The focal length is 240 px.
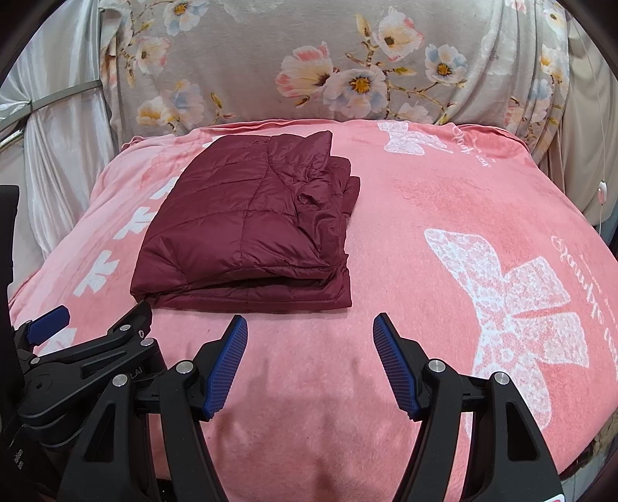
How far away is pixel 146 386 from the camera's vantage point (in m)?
0.065

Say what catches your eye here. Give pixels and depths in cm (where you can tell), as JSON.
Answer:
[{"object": "jacket", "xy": [247, 228], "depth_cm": 20.9}, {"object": "floral cloth", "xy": [348, 70], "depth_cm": 54.1}, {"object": "white cord", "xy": [601, 189]}]

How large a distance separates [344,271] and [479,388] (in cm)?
16.7

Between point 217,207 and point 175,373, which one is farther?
point 217,207

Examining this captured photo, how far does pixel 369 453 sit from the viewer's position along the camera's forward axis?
0.127m

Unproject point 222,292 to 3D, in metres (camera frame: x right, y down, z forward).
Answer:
(-0.085, 0.032, 0.221)

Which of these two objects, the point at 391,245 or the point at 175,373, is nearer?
the point at 175,373

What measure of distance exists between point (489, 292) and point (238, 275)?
265mm

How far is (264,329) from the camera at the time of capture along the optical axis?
0.213 metres

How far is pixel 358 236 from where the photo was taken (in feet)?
0.979

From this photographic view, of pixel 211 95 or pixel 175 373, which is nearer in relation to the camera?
pixel 175 373

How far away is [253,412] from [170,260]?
0.550ft

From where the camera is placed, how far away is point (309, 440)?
13.9 cm

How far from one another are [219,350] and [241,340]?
0.074 feet

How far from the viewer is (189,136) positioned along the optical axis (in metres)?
0.688

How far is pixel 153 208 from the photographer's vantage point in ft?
1.405

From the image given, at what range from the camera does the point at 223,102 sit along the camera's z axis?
2.069 feet

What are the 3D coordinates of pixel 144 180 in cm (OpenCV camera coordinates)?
(-48.6, -23.0, 54.9)
